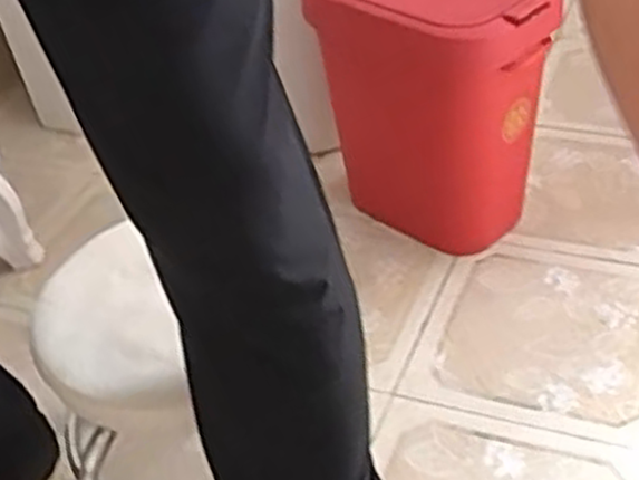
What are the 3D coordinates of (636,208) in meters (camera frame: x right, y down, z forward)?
(0.446, -0.044, 1.181)

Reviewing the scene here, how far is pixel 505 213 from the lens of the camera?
3.552ft

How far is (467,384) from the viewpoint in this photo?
0.967 m

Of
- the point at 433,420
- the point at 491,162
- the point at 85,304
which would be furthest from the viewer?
the point at 491,162

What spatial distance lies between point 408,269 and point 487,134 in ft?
0.708

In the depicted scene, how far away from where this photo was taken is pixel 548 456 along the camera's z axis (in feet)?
2.838

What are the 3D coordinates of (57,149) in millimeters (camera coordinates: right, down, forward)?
(-433, -147, 1479)

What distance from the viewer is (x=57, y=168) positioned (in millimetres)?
1473

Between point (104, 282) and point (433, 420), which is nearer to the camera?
point (104, 282)

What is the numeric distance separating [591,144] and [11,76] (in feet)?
3.109

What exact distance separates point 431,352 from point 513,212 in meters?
0.229

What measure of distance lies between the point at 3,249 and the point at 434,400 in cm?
62.6

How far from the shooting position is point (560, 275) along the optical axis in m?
1.090

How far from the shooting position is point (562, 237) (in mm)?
1159

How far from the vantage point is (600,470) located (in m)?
0.845

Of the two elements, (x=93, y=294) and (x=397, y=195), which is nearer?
(x=93, y=294)

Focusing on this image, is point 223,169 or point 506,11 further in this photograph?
point 506,11

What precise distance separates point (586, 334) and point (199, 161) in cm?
67.9

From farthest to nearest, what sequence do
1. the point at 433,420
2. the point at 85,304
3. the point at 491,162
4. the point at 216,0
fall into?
the point at 491,162, the point at 433,420, the point at 85,304, the point at 216,0

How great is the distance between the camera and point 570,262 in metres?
1.118

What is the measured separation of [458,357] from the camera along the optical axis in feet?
3.276

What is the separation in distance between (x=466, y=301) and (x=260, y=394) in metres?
0.552

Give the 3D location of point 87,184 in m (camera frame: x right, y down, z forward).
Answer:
(-0.382, -0.088, 1.466)
